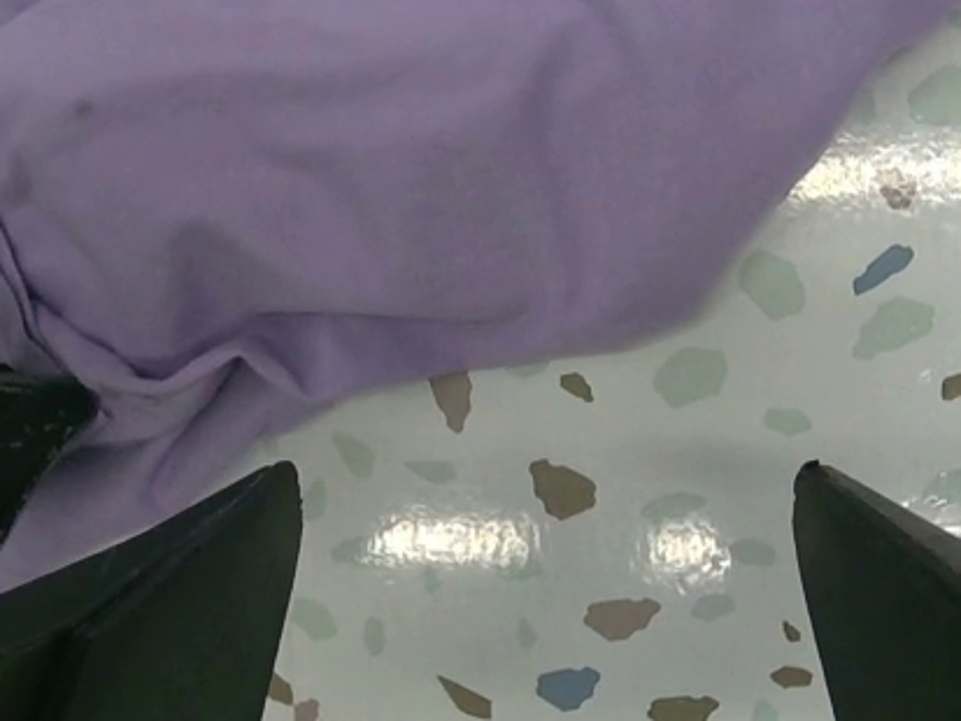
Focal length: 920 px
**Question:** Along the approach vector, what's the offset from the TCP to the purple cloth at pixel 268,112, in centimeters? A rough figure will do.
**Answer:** about 11 cm

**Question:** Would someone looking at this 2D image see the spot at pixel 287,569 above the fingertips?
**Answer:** no

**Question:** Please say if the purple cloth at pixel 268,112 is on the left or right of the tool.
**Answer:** left

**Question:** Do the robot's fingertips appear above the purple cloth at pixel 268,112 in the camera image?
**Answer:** no

